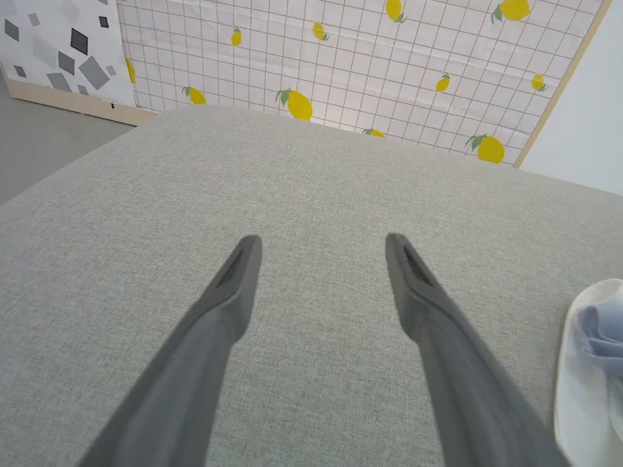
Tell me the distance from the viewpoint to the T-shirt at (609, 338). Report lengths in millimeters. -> 203 millimeters.
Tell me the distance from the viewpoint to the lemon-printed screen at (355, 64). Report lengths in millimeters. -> 855 millimeters.
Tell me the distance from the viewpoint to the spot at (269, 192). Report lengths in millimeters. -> 300 millimeters.
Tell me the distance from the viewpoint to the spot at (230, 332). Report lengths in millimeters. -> 82 millimeters.
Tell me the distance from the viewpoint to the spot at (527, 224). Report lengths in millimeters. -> 314 millimeters.
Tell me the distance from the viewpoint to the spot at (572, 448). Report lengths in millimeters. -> 170 millimeters.
